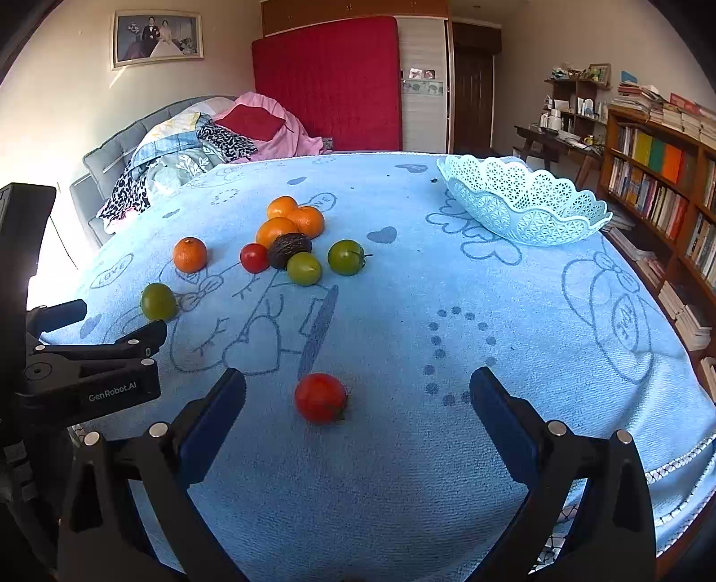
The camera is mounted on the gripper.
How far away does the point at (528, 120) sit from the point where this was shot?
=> It's 2559 mm away.
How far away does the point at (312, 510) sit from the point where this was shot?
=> It's 97 mm away.
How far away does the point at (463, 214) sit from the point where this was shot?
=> It's 313 mm away.
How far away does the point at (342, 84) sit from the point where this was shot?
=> It's 2474 mm away.
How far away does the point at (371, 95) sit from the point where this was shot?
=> It's 2508 mm away.
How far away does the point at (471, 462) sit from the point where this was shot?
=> It's 110 mm away.
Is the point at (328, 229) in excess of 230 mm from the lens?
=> yes
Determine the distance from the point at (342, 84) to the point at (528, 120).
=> Just about 2383 mm.
